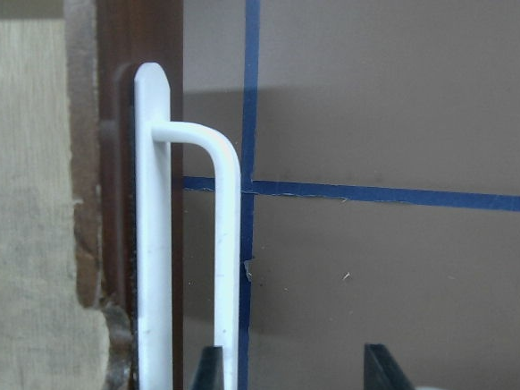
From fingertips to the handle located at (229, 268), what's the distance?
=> 1.9 in.
